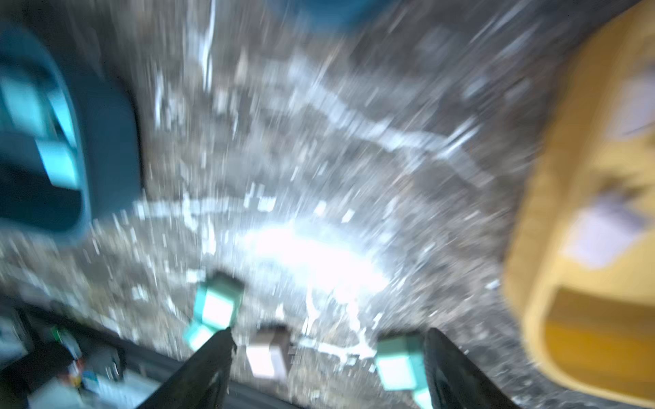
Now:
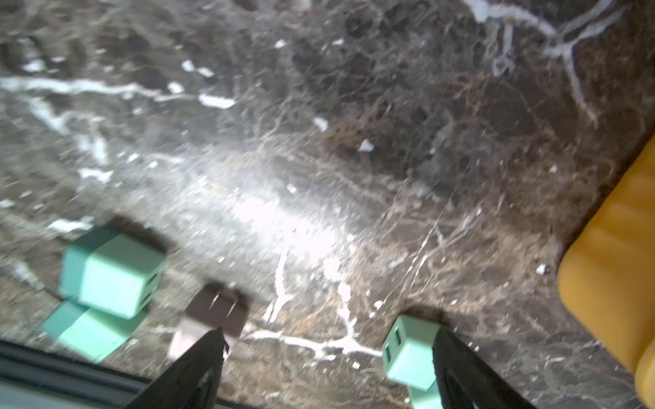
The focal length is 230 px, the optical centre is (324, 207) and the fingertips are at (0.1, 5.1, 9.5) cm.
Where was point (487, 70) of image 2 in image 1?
[403, 171]
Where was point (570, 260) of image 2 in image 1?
[504, 276]
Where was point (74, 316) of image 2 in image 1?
[198, 329]
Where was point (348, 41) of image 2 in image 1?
[326, 169]
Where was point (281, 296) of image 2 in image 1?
[311, 315]
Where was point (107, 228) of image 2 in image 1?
[214, 278]
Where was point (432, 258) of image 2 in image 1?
[406, 282]
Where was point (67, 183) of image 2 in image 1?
[196, 255]
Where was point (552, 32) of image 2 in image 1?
[435, 147]
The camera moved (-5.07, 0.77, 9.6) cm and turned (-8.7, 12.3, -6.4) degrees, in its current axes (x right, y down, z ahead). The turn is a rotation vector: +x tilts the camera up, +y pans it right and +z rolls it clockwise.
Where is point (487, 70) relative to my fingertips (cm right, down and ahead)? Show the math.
Same point in image 1: (403, 171)
Lens distortion: small
Without the rotation = (403, 171) rotated by (8.7, -12.3, 6.4) degrees = (358, 143)
Disparity in x = 358 − 487 = -129 px
Pixels from centre = 358 − 324 = 34 px
Depth = (focal length × move right − pixels from centre × move ahead) ÷ disparity = (230 × (-5.07) − 34 × 9.6) ÷ (-129) = (-1166.1 − 326.4) ÷ (-129) = -1492.5 ÷ (-129) = 11.6 cm
Right of the camera ≈ 8.3 cm
Down from the camera ≈ -6.5 cm
Offset = (right, down, depth) − fingertips = (8.3, -6.5, 11.6) − (0.1, 5.1, 9.5) = (8.2, -11.6, 2.1) cm
Between the fingers? no
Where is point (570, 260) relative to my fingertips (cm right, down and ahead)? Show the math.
Same point in image 1: (504, 276)
Lens distortion: small
Without the rotation = (504, 276) rotated by (8.7, -12.3, 6.4) degrees = (425, 247)
Disparity in x = 425 − 570 = -145 px
Pixels from centre = 425 − 324 = 101 px
Depth = (focal length × move right − pixels from centre × move ahead) ÷ disparity = (230 × (-5.07) − 101 × 9.6) ÷ (-145) = (-1166.1 − 969.6) ÷ (-145) = -2135.7 ÷ (-145) = 14.7 cm
Right of the camera ≈ 15.8 cm
Down from the camera ≈ 3.2 cm
Offset = (right, down, depth) − fingertips = (15.8, 3.2, 14.7) − (0.1, 5.1, 9.5) = (15.7, -1.9, 5.2) cm
Between the fingers? no
